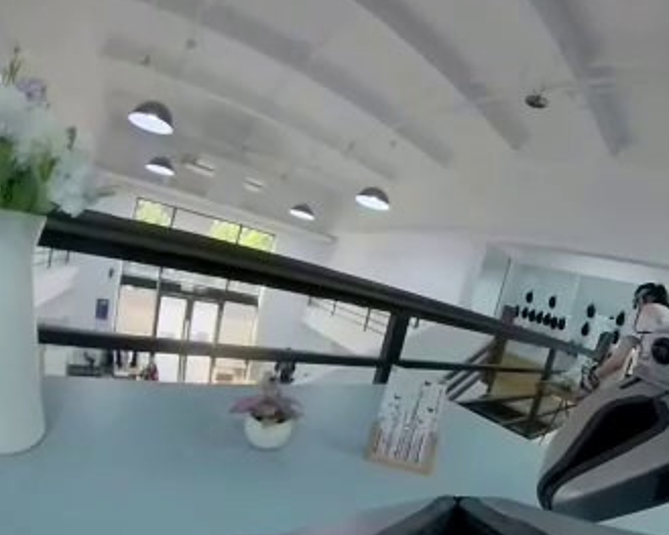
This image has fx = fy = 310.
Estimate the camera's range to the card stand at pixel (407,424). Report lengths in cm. 40.3 centimeters.
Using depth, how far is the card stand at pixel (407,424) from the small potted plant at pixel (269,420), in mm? 195 millimeters.
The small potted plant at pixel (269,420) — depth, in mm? 374 millimeters.
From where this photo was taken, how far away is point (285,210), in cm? 711.8 centimeters.
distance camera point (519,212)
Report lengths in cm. 392.7 centimeters.
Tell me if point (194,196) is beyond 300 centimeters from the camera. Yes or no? Yes.
